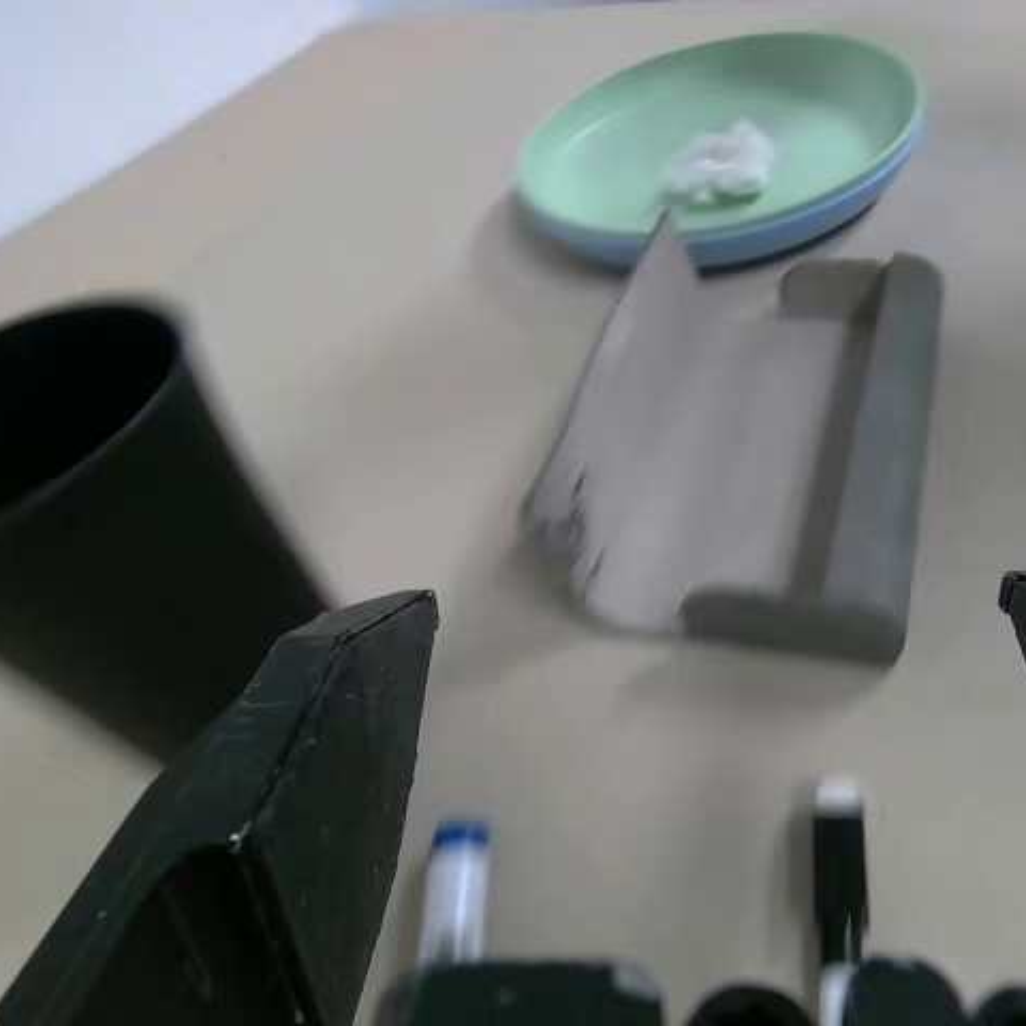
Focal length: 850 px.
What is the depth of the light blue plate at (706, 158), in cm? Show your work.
True size ≈ 17.2 cm
Endpoints: (521, 203), (924, 106)
Size in pixels = √((924 − 521)² + (203 − 106)²) = 415 px
Depth = focal length × true size ÷ size in pixels = 850 × 17.2 ÷ 415 = 35.2 cm
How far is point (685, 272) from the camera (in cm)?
28.9
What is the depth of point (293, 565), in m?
0.193
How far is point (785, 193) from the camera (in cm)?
36.2
